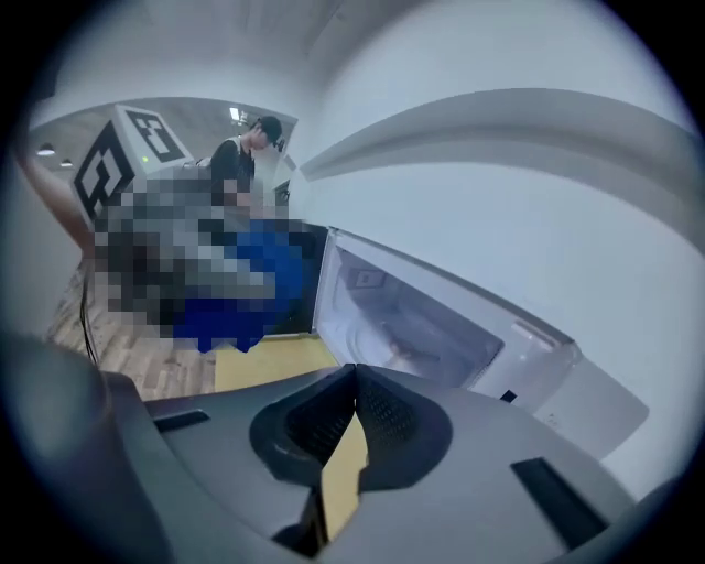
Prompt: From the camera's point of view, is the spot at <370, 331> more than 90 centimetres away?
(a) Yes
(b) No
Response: b

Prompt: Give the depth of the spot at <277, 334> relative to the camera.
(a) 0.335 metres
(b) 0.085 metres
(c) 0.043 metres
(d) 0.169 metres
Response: a

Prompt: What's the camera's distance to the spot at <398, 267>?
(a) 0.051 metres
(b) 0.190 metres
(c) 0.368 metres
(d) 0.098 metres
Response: b

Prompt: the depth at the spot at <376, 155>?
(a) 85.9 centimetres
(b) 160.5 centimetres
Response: a

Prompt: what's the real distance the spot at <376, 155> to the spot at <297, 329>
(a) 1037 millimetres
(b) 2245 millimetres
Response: a

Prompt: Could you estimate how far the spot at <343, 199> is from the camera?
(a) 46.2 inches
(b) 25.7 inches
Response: a

